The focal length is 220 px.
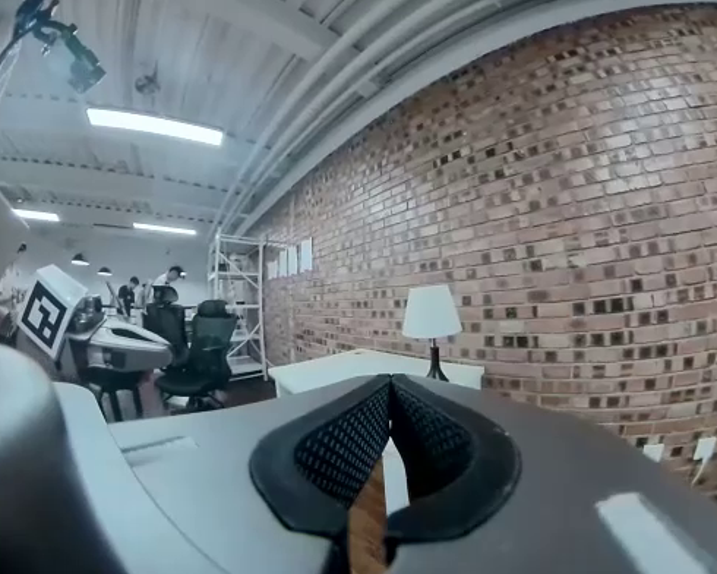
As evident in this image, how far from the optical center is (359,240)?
147.8cm

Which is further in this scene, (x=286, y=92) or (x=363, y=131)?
(x=286, y=92)

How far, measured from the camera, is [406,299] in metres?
1.18

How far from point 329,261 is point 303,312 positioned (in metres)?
0.61

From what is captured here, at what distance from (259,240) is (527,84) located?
10.645ft

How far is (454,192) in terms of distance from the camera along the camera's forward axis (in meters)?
0.95

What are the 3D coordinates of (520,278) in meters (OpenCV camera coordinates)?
(0.645, -0.023, 0.740)

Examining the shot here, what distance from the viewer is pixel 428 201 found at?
1067 mm

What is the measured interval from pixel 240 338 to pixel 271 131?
243.5 cm

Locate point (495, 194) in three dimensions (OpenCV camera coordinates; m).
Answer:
(0.595, -0.408, 0.798)

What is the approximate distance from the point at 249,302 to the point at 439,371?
3.17 m

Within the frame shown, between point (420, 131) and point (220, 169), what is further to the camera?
point (220, 169)

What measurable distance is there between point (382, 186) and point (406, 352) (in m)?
1.02

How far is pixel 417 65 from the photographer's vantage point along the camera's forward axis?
1.06m

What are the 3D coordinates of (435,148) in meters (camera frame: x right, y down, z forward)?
(0.405, -0.760, 1.018)

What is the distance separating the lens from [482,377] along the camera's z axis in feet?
2.81

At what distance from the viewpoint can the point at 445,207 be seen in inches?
38.94

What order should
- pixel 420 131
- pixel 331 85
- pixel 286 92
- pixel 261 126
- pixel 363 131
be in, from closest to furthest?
pixel 420 131, pixel 331 85, pixel 363 131, pixel 286 92, pixel 261 126

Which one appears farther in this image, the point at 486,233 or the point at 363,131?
the point at 363,131

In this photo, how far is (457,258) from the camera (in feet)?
3.12

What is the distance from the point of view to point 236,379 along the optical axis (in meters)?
2.73

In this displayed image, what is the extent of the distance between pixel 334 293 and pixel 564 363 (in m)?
1.47

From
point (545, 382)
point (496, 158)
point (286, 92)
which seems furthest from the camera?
point (286, 92)
